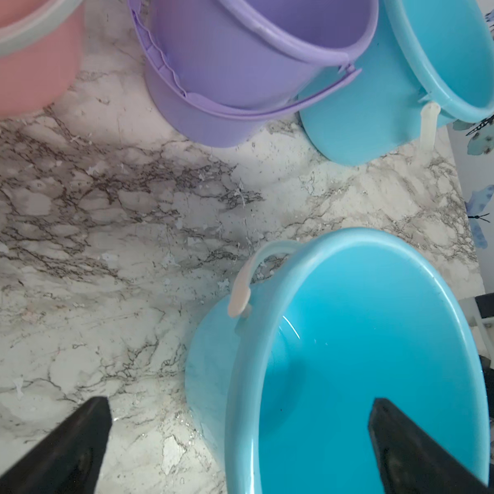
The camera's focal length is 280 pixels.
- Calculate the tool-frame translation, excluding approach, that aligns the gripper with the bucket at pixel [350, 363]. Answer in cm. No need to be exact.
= 11 right, 13 down
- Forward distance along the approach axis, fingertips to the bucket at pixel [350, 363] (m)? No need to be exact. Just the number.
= 0.14
